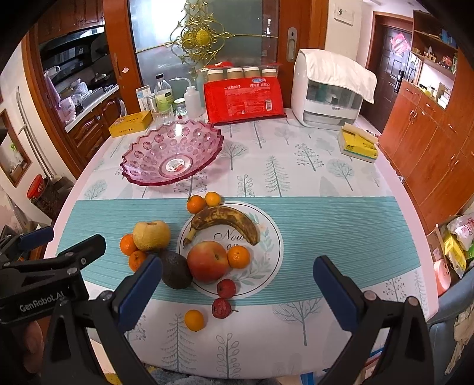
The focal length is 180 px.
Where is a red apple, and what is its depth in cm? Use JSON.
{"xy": [208, 264], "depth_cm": 26.0}
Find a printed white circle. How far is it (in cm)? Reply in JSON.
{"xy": [252, 278], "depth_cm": 29.8}
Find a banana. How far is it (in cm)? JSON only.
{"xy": [209, 217], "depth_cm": 34.5}
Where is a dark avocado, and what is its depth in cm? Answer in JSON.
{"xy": [177, 276], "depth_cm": 25.6}
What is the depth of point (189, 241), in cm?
33.8
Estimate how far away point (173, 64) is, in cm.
57.3
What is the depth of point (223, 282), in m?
0.271
